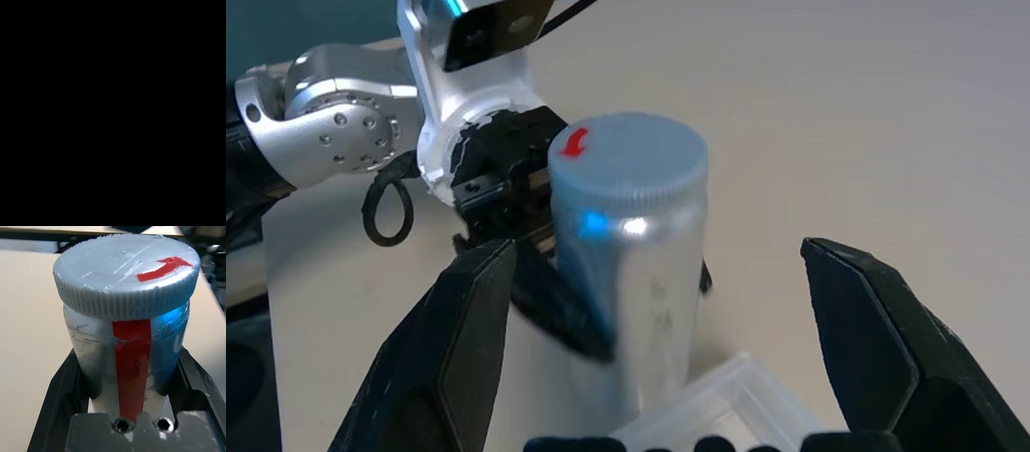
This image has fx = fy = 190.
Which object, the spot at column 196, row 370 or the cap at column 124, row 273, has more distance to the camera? The spot at column 196, row 370
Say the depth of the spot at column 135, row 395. ~87 millimetres
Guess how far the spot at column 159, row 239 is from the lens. ~77 millimetres
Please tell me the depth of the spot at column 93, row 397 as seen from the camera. ~100 millimetres
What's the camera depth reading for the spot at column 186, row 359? ~92 millimetres
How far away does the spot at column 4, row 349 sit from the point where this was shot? ~284 millimetres
